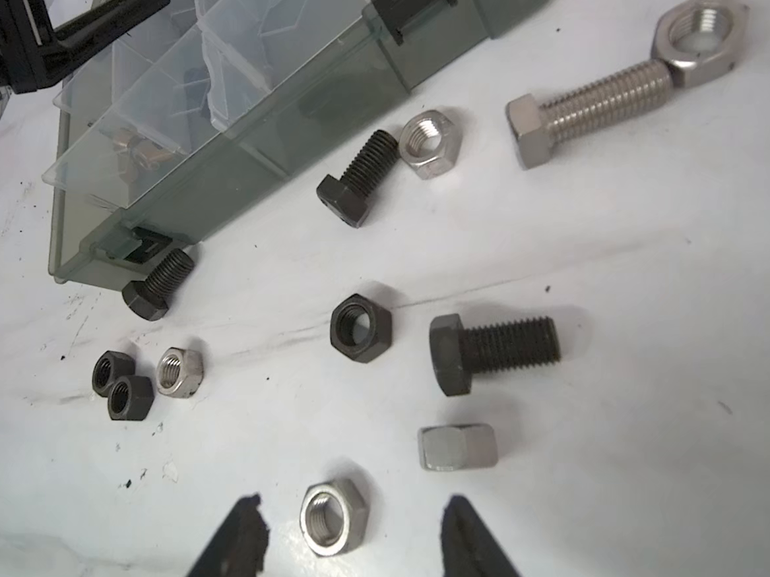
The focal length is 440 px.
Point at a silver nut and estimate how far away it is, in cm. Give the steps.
Position in the image: (334, 510)
Endpoints: (300, 527), (367, 508)
Apparent size = √((367 − 300)² + (527 − 508)²) = 70 px
Physical size ≈ 2.8 cm
Distance = focal length × physical size / apparent size = 440 × 2.8 / 70 = 17.6 cm
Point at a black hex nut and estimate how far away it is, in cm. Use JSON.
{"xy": [132, 394], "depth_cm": 24.7}
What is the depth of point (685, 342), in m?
0.13
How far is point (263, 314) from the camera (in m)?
0.23
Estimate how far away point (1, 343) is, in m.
0.38
